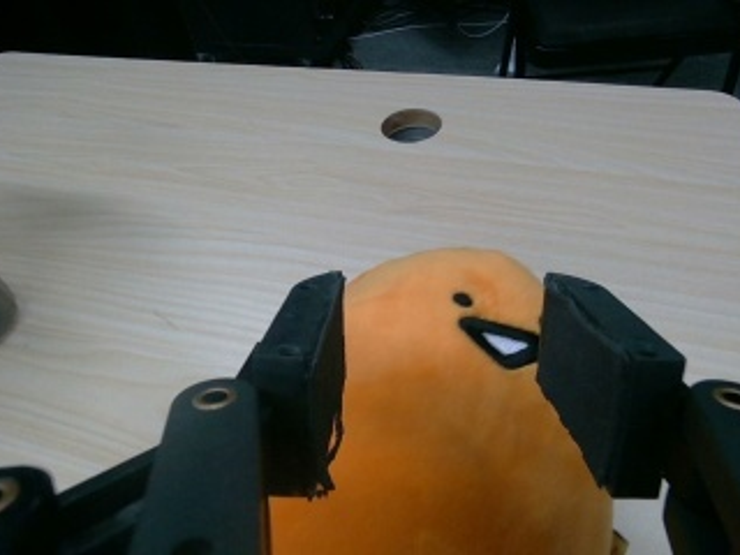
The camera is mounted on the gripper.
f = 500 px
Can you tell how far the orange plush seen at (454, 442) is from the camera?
10.4 cm
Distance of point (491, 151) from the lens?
37.2 cm
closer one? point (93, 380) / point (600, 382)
Point (600, 382)
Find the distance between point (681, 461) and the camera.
6.6 cm
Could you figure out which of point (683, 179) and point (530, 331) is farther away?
Point (683, 179)
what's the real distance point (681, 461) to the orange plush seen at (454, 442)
4.6 cm
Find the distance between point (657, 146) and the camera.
35.0 cm
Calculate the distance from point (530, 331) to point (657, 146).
29.6 cm
